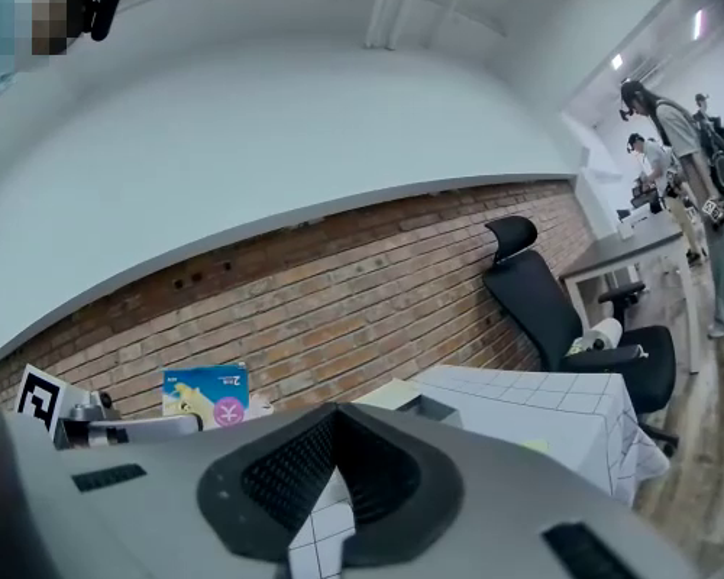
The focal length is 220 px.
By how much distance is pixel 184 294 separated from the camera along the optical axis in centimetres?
62.8

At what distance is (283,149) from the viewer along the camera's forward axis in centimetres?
71.9

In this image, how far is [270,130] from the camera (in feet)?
2.389

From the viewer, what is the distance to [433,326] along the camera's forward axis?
85.7 cm

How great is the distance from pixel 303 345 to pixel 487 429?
57.1 cm

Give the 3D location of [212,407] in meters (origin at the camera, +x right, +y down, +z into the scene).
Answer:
(-0.141, 0.114, 0.163)

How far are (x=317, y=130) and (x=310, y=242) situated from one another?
1.576 feet

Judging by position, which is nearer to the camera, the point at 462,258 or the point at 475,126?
the point at 462,258

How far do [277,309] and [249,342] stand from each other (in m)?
0.148

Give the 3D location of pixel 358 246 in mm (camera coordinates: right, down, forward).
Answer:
(-13, -168, 854)

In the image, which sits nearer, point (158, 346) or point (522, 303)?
point (158, 346)

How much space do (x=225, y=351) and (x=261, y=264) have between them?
0.332 meters

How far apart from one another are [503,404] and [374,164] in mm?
873

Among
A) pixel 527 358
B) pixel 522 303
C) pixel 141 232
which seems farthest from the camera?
pixel 527 358

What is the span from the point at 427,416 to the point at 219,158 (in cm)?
104.8

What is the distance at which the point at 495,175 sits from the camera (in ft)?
3.476

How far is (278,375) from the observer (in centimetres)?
65.7

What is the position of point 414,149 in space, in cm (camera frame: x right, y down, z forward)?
(24.9, -62.8, 90.1)

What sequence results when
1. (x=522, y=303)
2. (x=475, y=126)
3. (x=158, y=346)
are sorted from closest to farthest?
(x=158, y=346), (x=522, y=303), (x=475, y=126)

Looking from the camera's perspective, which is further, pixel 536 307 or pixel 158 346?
pixel 536 307

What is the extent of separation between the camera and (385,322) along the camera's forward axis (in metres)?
0.806

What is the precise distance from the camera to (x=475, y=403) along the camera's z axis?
1.451 feet

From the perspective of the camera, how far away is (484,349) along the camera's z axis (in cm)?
90.1
